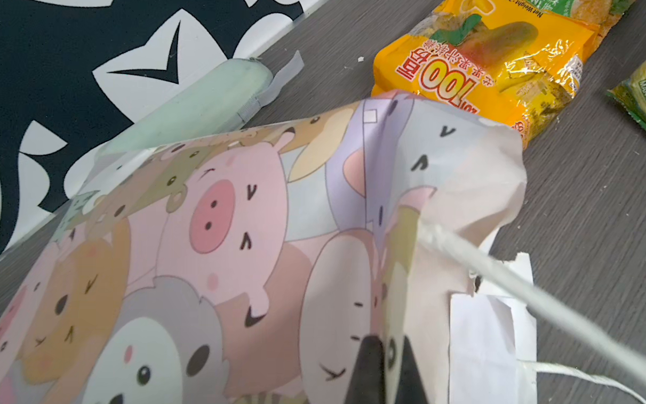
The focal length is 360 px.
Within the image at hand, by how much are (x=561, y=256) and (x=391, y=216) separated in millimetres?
218

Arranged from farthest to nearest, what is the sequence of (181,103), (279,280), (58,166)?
(58,166) > (181,103) > (279,280)

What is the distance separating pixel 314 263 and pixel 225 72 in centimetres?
29.9

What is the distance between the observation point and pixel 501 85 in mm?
265

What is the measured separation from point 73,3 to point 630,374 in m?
0.512

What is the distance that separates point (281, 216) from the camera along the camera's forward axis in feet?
0.496

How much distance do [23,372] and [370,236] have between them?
0.624 feet

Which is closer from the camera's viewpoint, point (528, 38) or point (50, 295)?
point (50, 295)

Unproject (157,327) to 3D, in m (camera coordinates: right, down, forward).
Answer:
(-0.065, 0.046, 0.166)

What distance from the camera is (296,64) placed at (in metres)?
0.375

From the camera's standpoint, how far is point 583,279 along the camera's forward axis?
242 mm

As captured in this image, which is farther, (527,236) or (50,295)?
(527,236)

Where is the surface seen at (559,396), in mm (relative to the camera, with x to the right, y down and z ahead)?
(153, 116, 225)

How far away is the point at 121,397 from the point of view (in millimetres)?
165

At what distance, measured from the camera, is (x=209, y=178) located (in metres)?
0.185

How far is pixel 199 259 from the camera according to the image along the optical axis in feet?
0.547

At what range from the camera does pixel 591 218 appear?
0.254 meters

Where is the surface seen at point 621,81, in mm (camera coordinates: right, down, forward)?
(263, -98, 267)

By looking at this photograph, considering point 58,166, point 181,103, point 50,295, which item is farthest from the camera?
point 58,166

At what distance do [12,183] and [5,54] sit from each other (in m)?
0.123

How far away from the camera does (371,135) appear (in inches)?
5.45

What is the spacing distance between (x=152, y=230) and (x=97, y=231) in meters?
0.050
